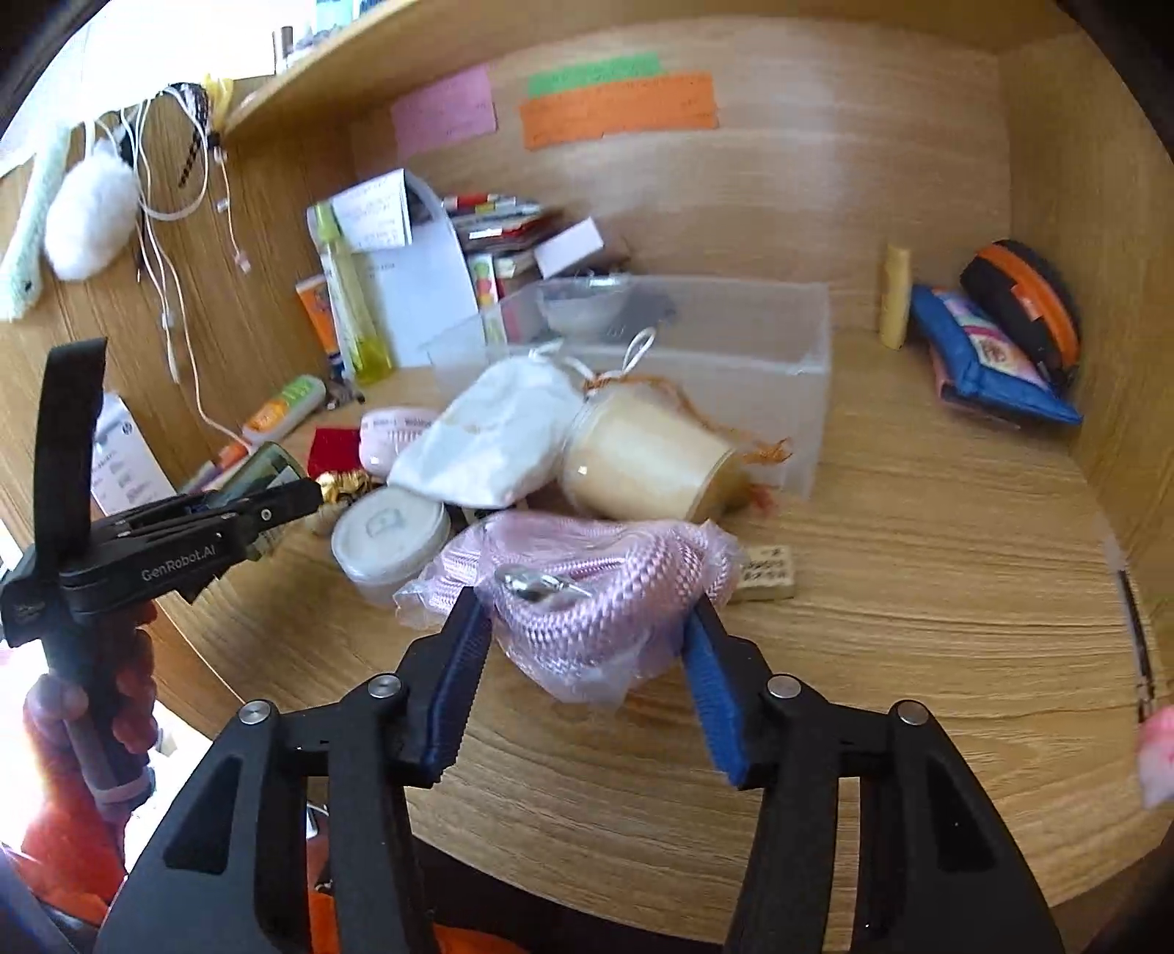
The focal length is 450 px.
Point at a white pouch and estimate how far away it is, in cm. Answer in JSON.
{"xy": [500, 434], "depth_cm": 20.7}
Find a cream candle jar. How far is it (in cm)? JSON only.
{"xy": [646, 456], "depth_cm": 18.6}
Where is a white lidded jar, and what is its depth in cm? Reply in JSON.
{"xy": [389, 533], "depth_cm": 21.1}
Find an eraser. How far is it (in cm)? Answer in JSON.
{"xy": [764, 577], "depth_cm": 17.8}
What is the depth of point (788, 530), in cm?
20.9
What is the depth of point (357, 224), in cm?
35.8
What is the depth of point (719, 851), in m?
0.10
